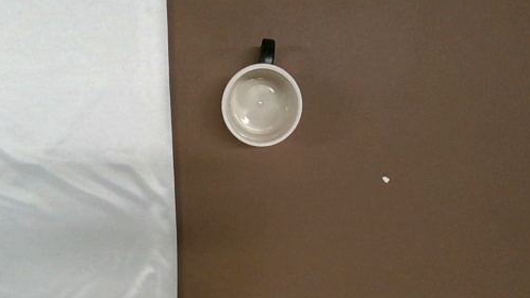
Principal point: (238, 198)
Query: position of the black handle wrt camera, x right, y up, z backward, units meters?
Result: (0.038, 0.193, -0.518)
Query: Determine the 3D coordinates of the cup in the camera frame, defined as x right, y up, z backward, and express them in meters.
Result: (0.030, 0.136, -0.560)
